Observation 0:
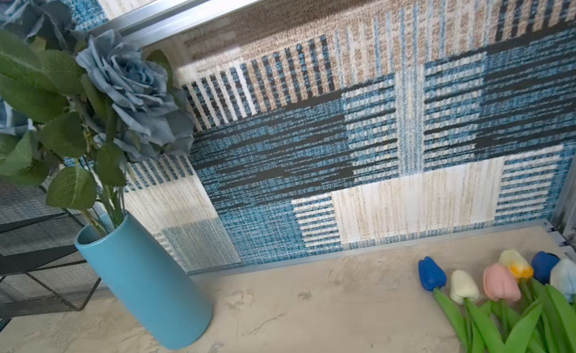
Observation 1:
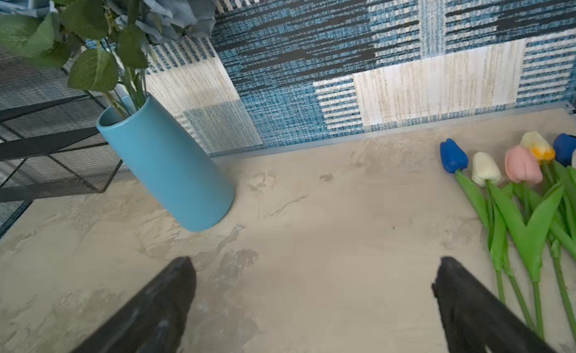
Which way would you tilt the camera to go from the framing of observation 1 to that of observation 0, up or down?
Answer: up
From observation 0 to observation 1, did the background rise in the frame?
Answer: yes
